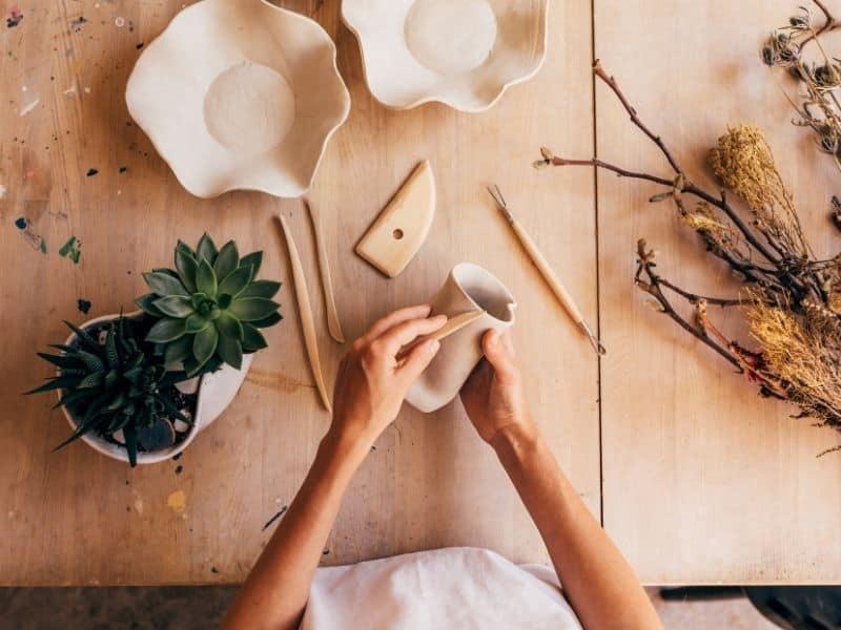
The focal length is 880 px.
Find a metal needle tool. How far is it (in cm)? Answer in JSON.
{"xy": [547, 271], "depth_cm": 86.2}
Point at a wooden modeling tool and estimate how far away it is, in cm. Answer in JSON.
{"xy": [305, 315], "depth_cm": 85.2}
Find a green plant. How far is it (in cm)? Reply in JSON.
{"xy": [115, 389], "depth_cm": 72.3}
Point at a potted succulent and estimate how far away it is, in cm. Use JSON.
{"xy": [166, 356], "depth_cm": 71.7}
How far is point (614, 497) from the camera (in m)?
0.856
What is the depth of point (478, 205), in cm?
87.3
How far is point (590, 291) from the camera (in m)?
0.873
